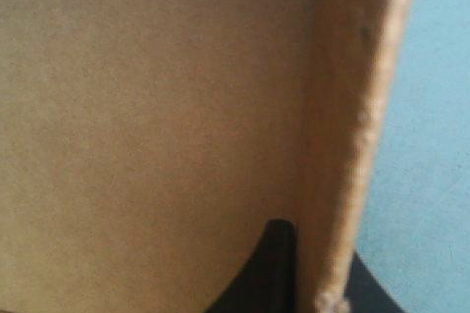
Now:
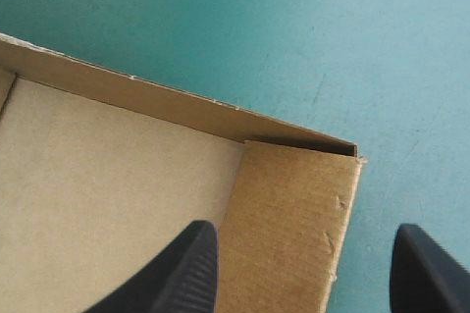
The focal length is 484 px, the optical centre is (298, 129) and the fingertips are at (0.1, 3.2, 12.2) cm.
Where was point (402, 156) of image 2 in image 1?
[438, 193]
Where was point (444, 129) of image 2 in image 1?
out of view
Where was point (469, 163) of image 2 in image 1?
out of view
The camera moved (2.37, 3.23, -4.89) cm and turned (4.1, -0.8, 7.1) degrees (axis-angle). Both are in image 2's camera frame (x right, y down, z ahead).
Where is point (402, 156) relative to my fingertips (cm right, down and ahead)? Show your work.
In image 1: (438, 193)
Lens distortion: small
Without the rotation = (438, 193) rotated by (-4.1, 0.8, -7.1) degrees = (456, 210)
Disparity in x = 456 - 402 = 54 px
Pixels from centre = 456 - 298 = 158 px
Depth = (focal length · move right - pixels from centre · move ahead) / disparity = (484 · 2.37 - 158 · (-4.89)) / 54 = (1147.08 - (-772.62)) / 54 = 1919.7 / 54 = 35.6 cm
Right of the camera = (x - centre x) · depth / focal length = (402 - 298) · 35.6 / 484 = 7.6 cm
Down from the camera = (y - centre y) · depth / focal length = (156 - 129) · 35.6 / 484 = 2.0 cm
Offset = (right, down, depth) - fingertips = (7.6, 2.0, 35.6) - (0.1, 3.2, 12.2) = (7.5, -1.2, 23.4) cm
Between the fingers? no
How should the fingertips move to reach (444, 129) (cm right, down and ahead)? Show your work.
In image 1: out of view, so can't triangulate
Estimated depth ≈ 36.2 cm
Right of the camera = (x - centre x) · depth / focal length = (444 - 298) · 36.2 / 484 = 10.9 cm
Down from the camera = (y - centre y) · depth / focal length = (129 - 129) · 36.2 / 484 = 0.0 cm
Offset = (right, down, depth) - fingertips = (10.9, 0.0, 36.2) - (0.1, 3.2, 12.2) = (10.8, -3.2, 24.0) cm
Between the fingers? no
